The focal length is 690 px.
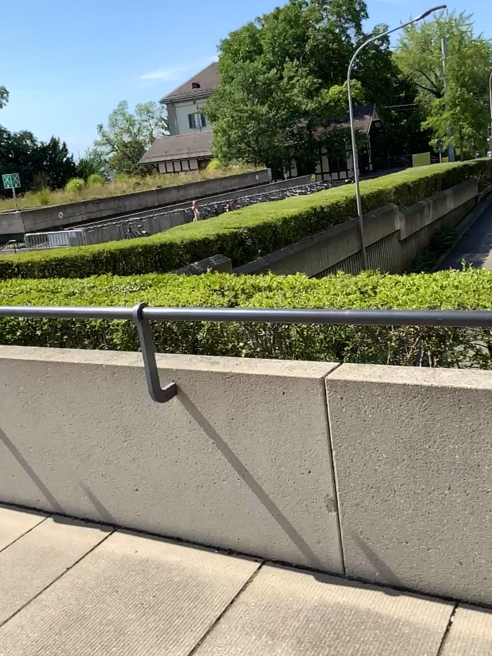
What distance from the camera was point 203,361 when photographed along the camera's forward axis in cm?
270

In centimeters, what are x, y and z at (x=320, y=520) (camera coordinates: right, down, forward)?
(28, 72, 261)

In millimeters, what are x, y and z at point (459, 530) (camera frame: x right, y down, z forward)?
(717, 679, 2340)

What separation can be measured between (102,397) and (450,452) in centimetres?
145

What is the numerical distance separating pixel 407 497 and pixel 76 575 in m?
1.34

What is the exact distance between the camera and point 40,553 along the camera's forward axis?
2971 mm

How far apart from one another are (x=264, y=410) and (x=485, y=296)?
118cm

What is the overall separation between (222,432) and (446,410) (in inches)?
34.8

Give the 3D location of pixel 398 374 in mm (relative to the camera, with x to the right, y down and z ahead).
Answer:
(503, 155, 2289)

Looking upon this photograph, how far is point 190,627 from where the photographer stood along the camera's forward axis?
2.41m

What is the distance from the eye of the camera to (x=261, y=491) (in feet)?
8.85

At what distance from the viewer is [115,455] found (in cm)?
303

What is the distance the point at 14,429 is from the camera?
3.30 meters

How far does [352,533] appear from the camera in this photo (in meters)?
2.55

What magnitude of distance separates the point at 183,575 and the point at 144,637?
35 centimetres

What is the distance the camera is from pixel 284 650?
88.9 inches

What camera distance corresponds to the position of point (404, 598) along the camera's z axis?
2450mm
